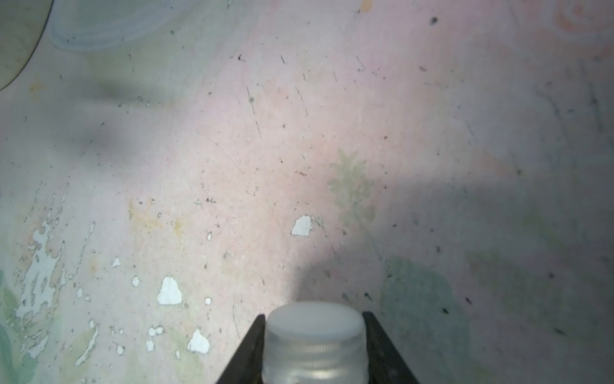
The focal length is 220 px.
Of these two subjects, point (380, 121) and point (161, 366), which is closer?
point (380, 121)

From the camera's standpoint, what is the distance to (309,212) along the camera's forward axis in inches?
4.39

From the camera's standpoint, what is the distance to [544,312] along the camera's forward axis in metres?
0.08

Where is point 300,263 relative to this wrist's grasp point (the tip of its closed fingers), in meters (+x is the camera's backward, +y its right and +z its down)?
(-0.017, -0.005, -0.020)

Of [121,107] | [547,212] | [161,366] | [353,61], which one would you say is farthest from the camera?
[121,107]

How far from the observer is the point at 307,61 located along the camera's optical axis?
0.376 ft

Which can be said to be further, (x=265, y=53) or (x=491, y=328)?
(x=265, y=53)

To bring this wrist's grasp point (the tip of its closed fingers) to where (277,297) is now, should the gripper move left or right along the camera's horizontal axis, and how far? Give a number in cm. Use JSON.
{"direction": "left", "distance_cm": 1.8}

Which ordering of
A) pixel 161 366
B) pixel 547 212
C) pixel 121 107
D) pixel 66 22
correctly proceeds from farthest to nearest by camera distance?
1. pixel 66 22
2. pixel 121 107
3. pixel 161 366
4. pixel 547 212

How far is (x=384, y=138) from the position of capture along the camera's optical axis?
10.1 centimetres

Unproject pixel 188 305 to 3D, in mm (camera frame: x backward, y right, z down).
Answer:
(-134, -77, 61)

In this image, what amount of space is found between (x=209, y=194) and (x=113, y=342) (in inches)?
5.07

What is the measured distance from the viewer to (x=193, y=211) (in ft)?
0.44

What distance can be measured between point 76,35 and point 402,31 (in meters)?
0.26

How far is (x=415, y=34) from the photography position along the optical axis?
0.324 feet

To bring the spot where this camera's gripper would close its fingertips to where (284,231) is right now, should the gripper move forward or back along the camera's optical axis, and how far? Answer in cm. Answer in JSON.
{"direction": "forward", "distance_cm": 2.1}

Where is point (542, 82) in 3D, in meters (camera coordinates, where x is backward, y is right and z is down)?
(-0.084, 0.089, -0.043)

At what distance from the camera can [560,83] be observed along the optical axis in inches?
3.23

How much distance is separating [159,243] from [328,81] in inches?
5.60

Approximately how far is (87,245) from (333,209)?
197 millimetres

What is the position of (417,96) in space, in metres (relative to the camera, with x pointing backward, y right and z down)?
(-0.097, 0.047, -0.044)

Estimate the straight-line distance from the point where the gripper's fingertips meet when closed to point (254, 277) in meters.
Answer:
0.04

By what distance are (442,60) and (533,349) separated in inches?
4.49

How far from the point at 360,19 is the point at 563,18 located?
0.08 meters

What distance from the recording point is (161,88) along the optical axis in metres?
0.15

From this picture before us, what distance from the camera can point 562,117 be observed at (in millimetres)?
81

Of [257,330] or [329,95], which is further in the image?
[329,95]
